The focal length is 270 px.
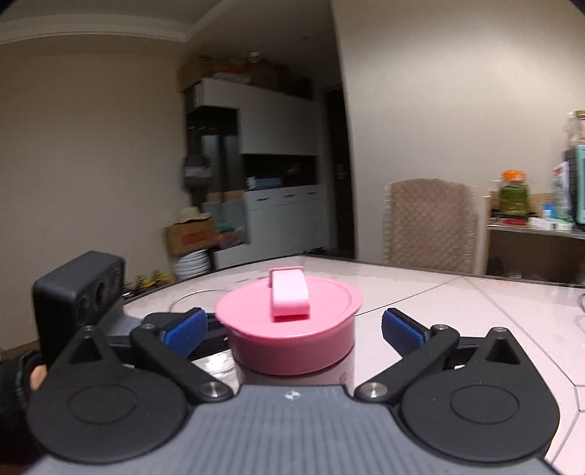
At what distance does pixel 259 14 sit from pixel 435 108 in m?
1.488

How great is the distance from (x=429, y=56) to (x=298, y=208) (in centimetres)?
203.9

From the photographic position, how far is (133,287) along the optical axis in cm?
187.8

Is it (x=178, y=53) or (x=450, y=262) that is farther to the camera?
(x=178, y=53)

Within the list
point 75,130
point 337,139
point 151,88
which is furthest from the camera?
point 337,139

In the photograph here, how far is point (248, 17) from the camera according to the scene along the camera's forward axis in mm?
1475

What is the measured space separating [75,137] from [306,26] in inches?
79.80

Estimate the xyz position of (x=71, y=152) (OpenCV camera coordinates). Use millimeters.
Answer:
(-1692, -727, 1458)

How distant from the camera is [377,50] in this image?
1.116 metres

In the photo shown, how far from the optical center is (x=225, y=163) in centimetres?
239.9

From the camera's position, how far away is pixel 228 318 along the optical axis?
0.145m

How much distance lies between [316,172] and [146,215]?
1925 mm

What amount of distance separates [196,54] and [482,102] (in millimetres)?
2340

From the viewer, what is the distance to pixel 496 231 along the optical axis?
840 mm

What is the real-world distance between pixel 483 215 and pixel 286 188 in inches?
77.68

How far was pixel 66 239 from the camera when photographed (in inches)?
59.86

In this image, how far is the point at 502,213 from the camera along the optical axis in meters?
0.825

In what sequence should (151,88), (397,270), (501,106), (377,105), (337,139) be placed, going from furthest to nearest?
(337,139)
(151,88)
(377,105)
(501,106)
(397,270)

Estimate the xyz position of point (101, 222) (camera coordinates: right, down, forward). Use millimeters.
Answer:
(-1491, -201, 1730)

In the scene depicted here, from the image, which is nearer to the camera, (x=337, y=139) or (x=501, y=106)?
(x=501, y=106)

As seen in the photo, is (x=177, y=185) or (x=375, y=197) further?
(x=177, y=185)

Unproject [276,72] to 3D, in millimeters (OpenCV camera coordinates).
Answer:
(-183, -1816, 2388)

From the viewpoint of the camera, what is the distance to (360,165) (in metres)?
1.375
